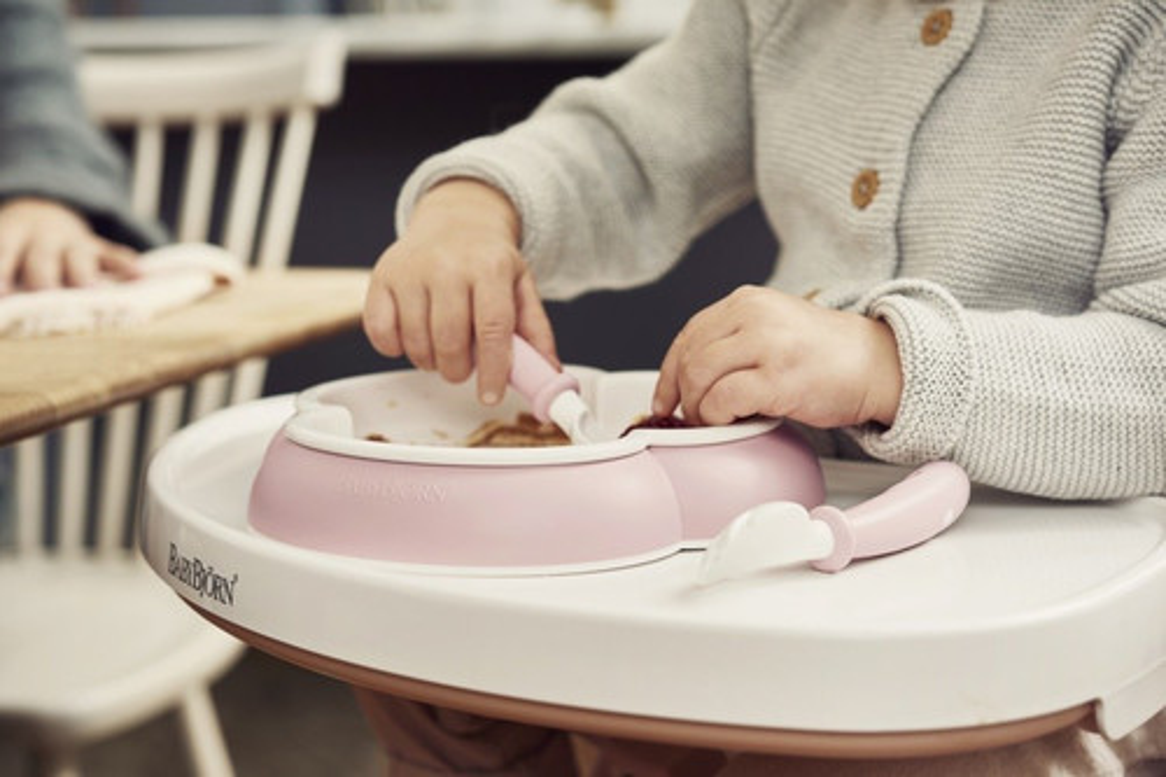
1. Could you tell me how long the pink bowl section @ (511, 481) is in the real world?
about 8.7 in
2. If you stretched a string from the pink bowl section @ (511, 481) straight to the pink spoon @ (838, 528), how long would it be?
about 5.0 in
